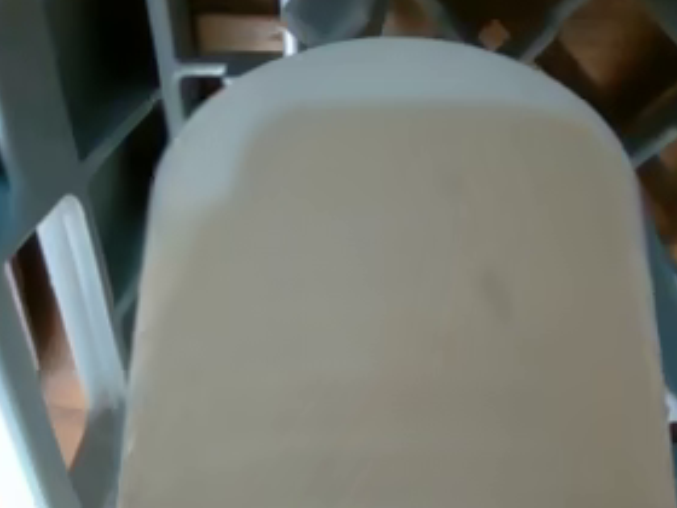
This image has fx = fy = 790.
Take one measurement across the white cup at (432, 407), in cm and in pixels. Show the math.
True size ≈ 6.0 cm
Endpoints: (129, 407), (663, 407)
Apparent size = 663 − 129 = 534 px
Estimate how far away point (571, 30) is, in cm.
17.5
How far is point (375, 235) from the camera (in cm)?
8.1
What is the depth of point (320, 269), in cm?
8.0
